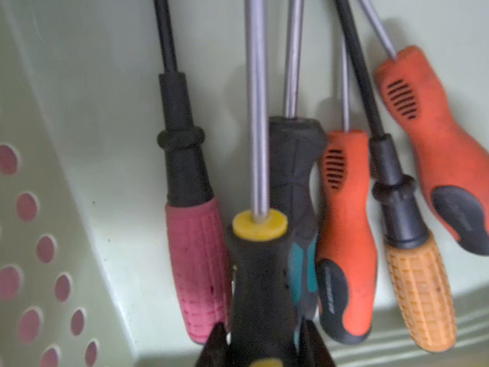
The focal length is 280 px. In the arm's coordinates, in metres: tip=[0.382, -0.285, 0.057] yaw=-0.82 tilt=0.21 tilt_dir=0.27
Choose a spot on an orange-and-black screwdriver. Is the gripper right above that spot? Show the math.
Orange-and-black screwdriver: pixel (345, 245)
Spot straight below the gripper: (267, 326)
Offset right in the picture ≈ 0.032 m
Offset up in the picture ≈ 0.017 m
Picture right, in the arm's axes = (cos(yaw), sin(yaw)) = (cos(-0.82), sin(-0.82)) = (0.682, -0.731)
Picture up, in the arm's axes = (-sin(yaw), cos(yaw)) = (0.731, 0.682)
Move = offset right × picture right + offset up × picture up = 0.032 × (0.682, -0.731) + 0.017 × (0.731, 0.682) = (0.034, -0.012) m
Target = tip + move = (0.382, -0.285) + (0.034, -0.012) = (0.416, -0.297) m
Distance to move = √(0.034² + (-0.012)²) = 0.036 m
Lined up (within 0.02 m)? 0.036 ≥ 0.02, so no
